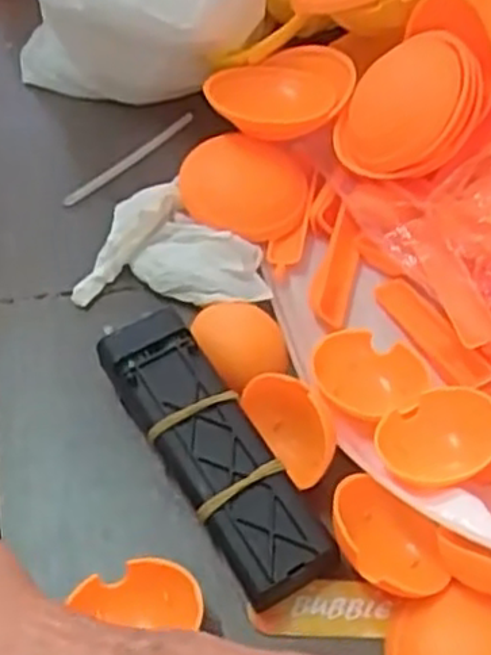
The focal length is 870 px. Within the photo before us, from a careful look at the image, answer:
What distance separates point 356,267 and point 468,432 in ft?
0.305

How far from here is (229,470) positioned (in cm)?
28.2

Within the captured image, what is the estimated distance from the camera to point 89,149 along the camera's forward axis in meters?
0.408

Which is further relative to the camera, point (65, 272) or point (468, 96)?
point (65, 272)

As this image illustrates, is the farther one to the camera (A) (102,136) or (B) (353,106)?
(A) (102,136)

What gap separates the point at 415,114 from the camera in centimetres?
32.5

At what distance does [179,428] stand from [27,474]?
58 millimetres

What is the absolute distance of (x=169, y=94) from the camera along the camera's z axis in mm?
417

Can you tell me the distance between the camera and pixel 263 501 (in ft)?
0.913

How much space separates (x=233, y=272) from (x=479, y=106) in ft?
0.374

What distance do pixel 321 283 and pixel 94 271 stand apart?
92 mm

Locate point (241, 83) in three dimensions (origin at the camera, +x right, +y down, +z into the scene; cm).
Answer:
(-0.2, -10.7, 38.4)

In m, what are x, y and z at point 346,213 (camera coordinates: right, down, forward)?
(0.042, -0.047, 0.356)

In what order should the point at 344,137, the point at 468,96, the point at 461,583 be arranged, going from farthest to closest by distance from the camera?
the point at 344,137, the point at 468,96, the point at 461,583

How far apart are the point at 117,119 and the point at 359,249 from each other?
143mm

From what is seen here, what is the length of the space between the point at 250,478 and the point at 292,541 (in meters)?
0.025

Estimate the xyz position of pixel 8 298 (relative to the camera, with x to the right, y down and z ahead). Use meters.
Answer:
(-0.096, -0.012, 0.359)

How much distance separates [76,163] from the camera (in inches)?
15.95

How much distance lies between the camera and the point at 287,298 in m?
0.348

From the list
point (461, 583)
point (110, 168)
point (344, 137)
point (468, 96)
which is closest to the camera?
point (461, 583)

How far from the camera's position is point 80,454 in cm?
31.1

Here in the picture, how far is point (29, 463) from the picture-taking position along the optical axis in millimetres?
310

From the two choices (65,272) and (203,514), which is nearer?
(203,514)
